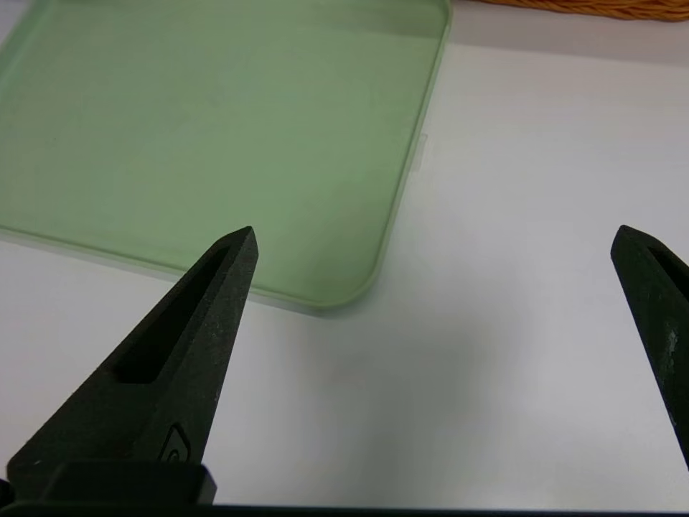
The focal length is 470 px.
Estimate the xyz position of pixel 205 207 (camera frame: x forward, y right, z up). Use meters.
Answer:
(0.340, -0.097, 0.036)

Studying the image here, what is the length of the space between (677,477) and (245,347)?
24.8 cm

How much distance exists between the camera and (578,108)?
306mm

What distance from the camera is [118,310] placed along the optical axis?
32.7 cm

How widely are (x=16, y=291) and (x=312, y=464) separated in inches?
9.73

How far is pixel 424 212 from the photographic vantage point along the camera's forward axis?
0.303m

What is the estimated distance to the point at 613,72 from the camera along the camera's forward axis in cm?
31.0

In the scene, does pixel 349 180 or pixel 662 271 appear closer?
pixel 662 271

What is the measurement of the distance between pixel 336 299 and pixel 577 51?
0.250m

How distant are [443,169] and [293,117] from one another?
0.397 ft

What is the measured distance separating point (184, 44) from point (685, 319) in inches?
16.83

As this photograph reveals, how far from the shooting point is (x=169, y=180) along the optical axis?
35.6 cm

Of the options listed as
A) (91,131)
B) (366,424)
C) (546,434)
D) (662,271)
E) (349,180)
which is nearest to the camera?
(662,271)

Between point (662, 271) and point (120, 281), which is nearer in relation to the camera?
point (662, 271)

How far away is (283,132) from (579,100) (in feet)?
0.696

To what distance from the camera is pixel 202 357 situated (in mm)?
87

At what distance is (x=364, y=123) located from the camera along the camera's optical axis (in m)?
0.337

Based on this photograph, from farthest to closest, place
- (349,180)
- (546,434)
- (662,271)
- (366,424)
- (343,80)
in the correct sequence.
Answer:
1. (343,80)
2. (349,180)
3. (366,424)
4. (546,434)
5. (662,271)

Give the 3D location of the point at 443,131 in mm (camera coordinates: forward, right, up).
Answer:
(323, 70, 90)

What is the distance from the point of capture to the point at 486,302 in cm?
27.2

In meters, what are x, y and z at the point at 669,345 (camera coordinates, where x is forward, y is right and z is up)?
(0.085, 0.064, -0.017)

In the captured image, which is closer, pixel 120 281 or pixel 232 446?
pixel 232 446

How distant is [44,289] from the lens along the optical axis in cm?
34.6
